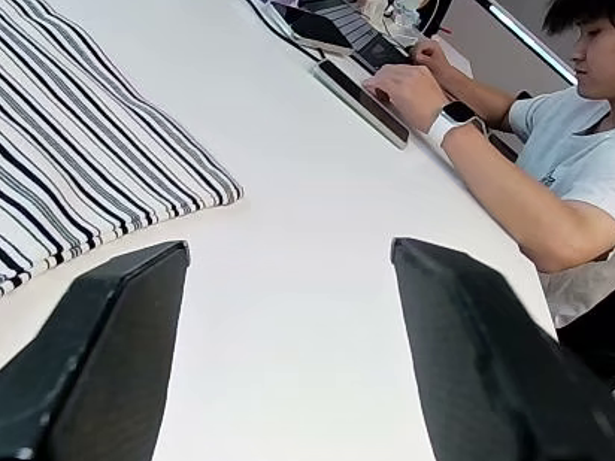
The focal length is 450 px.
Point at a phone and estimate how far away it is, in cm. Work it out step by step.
Location: (326, 70)
Edges: (317, 64), (406, 141)
Span in the image = √((406 - 317)² + (141 - 64)²) = 118 px
Real span ≈ 13.7 cm
Depth = focal length · real span / span in the image = 450 · 13.7 / 118 = 52.2 cm
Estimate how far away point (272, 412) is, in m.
0.19
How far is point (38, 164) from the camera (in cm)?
20.9
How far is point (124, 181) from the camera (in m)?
0.24
